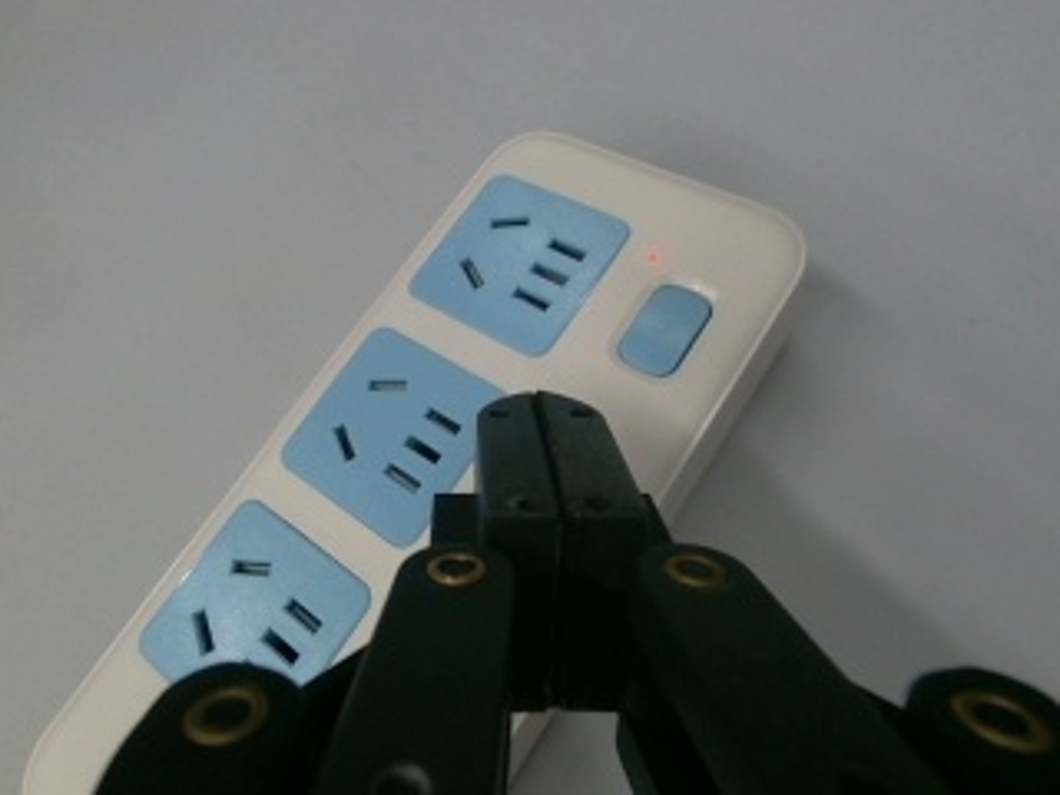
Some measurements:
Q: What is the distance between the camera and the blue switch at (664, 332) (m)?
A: ~0.129 metres
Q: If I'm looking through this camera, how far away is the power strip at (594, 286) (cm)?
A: ~13.6 centimetres
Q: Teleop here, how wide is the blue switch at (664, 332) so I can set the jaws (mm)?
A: ~11 millimetres
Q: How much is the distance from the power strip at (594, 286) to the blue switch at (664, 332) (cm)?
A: ~1.6 centimetres
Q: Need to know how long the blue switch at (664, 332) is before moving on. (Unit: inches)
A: ~0.7 inches
